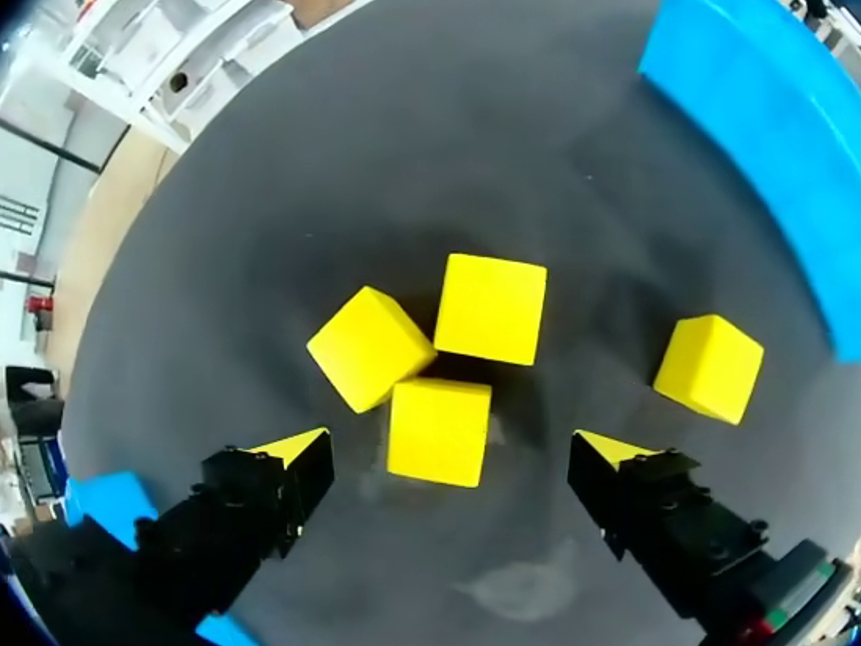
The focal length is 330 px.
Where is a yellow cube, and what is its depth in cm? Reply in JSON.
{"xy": [491, 298], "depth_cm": 9.9}
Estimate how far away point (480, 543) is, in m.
0.12
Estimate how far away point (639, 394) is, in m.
0.12
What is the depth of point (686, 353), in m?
0.10
